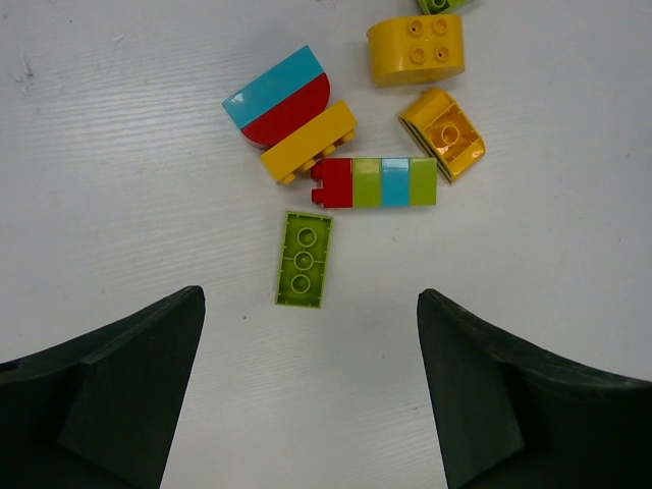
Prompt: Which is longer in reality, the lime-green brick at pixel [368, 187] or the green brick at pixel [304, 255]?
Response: the green brick

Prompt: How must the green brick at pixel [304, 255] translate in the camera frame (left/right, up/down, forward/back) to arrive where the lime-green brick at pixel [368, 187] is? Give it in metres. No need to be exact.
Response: right 0.04 m, then up 0.04 m, then back 0.02 m

